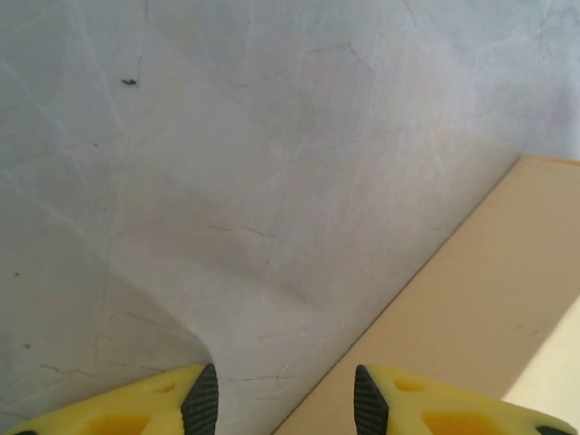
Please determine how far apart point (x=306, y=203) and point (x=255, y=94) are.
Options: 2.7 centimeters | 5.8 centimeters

2.7 centimeters

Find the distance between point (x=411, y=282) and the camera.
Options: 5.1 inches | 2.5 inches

5.1 inches

